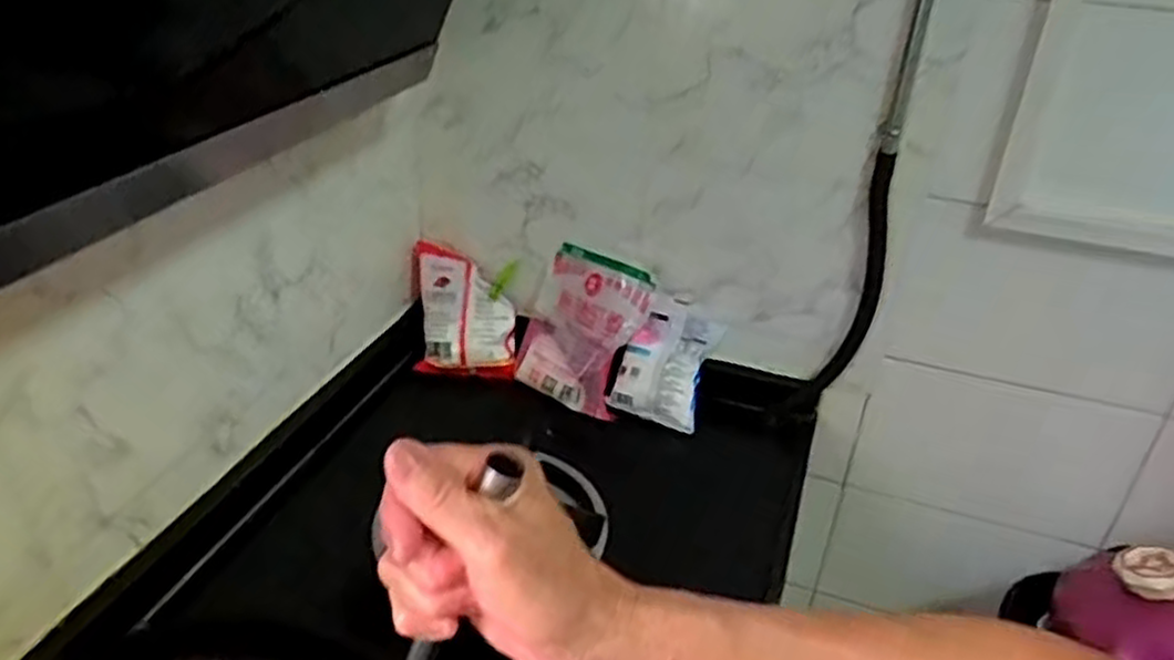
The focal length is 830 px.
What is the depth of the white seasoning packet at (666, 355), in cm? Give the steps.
Edges: (684, 299), (642, 419)
Physical span ~ 16.4 cm
Apparent span = sqrt((684 - 642)**2 + (419 - 299)**2) = 127 px
Distance from the camera = focal length * physical span / apparent span = 830 * 16.4 / 127 = 107.2 cm
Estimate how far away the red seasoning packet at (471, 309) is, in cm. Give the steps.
Edges: (450, 248), (450, 374)
Physical span ~ 17.4 cm
Apparent span = 374 - 248 = 126 px
Distance from the camera = focal length * physical span / apparent span = 830 * 17.4 / 126 = 114.6 cm
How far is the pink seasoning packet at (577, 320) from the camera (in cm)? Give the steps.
Edges: (610, 256), (560, 404)
Physical span ~ 20.4 cm
Apparent span = sqrt((610 - 560)**2 + (404 - 256)**2) = 156 px
Distance from the camera = focal length * physical span / apparent span = 830 * 20.4 / 156 = 108.5 cm
